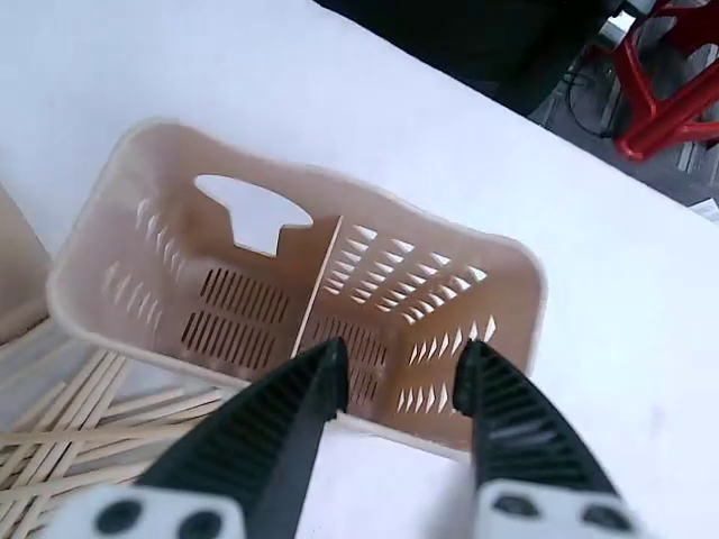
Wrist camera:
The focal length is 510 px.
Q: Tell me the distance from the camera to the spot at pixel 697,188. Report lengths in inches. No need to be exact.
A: 52in
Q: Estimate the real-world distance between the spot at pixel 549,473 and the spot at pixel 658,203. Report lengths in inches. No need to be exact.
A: 15in
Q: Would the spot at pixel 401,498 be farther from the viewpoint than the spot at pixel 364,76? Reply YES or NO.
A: NO
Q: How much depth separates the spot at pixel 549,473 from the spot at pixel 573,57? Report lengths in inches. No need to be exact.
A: 23in
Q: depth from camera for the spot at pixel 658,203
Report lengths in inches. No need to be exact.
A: 15in
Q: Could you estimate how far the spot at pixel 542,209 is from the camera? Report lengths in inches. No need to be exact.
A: 15in
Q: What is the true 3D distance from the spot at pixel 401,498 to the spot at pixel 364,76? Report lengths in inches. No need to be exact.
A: 11in
